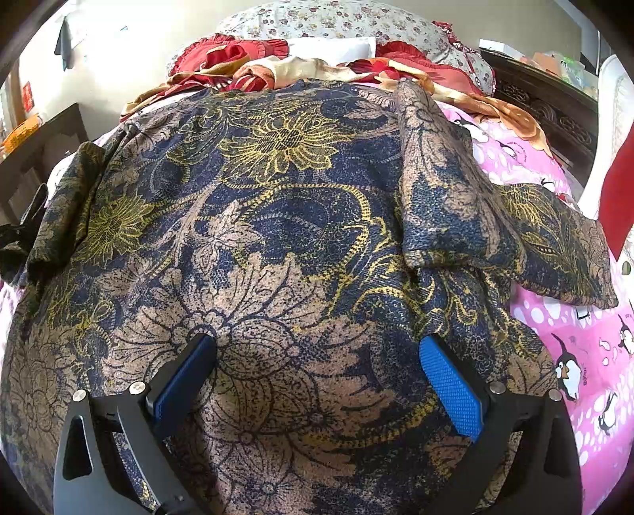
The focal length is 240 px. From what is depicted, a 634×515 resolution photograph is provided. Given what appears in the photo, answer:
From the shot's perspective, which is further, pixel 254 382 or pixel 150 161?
pixel 150 161

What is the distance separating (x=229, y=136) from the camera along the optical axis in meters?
0.18

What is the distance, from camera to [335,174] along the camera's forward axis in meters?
0.15

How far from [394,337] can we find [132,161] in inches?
11.44

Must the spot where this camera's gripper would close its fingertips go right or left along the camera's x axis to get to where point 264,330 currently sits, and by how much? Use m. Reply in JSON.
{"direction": "left", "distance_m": 0.025}

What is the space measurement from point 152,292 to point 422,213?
152 mm

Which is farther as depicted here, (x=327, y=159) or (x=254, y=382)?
(x=327, y=159)

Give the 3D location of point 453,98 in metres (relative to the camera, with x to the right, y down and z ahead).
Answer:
(0.257, -0.317, 0.327)

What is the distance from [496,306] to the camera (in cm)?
10.6

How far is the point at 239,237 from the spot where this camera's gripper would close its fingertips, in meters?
0.07

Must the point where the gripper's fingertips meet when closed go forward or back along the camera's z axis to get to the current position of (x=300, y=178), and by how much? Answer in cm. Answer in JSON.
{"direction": "forward", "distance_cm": 2.2}

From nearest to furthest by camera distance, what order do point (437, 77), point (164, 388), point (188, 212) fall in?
1. point (164, 388)
2. point (188, 212)
3. point (437, 77)

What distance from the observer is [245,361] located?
0.10 meters

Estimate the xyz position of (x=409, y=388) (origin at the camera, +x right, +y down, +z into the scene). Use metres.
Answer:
(0.038, 0.051, 0.088)

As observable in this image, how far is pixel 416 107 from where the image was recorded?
124 mm

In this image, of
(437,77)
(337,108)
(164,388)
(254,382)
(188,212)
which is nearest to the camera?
(164,388)

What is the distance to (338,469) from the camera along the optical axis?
0.227 feet

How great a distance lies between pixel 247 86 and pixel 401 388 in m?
0.37

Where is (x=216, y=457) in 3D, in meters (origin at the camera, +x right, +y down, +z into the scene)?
(-0.041, 0.078, 0.070)

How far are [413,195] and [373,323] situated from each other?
0.07 meters

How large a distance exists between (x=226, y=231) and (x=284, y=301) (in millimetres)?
60

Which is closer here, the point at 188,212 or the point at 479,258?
the point at 479,258

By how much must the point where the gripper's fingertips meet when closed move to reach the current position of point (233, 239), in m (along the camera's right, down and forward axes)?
(-0.050, -0.051, 0.006)

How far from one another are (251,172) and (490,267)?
16.2 cm

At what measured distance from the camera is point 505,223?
0.11 metres

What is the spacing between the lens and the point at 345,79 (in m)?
0.30

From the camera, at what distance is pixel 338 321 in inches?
4.20
